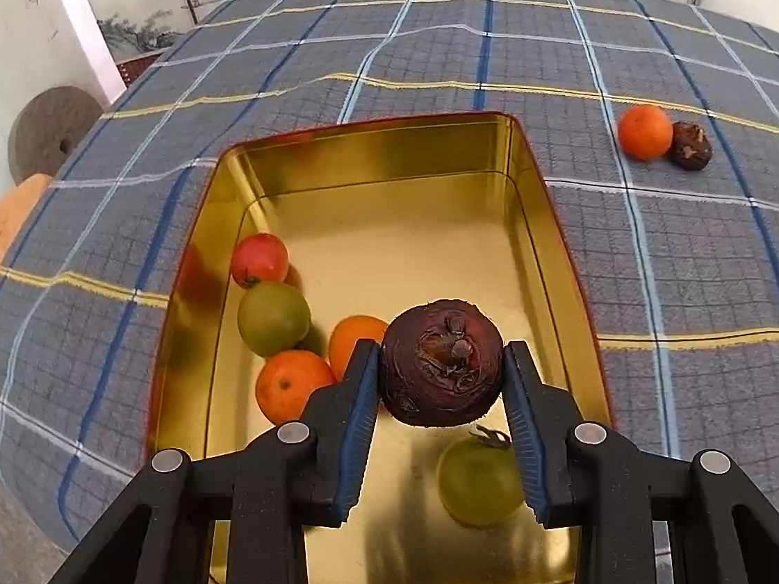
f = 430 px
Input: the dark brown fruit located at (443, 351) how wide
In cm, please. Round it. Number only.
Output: 3
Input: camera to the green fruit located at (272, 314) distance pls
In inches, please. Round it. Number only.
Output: 7
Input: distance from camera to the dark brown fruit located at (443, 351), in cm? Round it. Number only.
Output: 10
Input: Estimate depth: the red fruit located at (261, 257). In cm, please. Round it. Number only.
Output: 20
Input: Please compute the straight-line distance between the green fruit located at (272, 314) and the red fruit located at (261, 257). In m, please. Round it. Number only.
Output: 0.04
